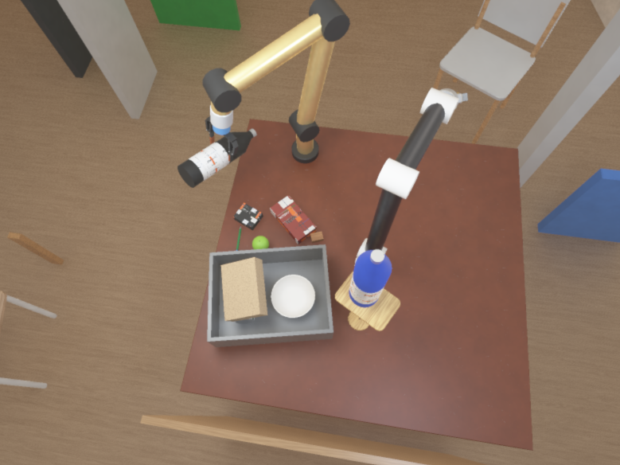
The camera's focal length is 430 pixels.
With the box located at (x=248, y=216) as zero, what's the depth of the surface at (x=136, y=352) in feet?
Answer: About 2.5 feet further away.
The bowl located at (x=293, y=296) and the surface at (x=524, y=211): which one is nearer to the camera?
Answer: The bowl located at (x=293, y=296) is the nearer one.
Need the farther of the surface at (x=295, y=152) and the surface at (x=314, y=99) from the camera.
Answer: The surface at (x=295, y=152) sits farther back.
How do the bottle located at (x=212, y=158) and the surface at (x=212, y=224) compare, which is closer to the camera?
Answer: The bottle located at (x=212, y=158) is nearer the lens.
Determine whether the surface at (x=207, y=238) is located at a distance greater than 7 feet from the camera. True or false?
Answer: true
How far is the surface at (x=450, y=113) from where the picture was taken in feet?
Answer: The surface at (x=450, y=113) sits about 3.7 feet away.
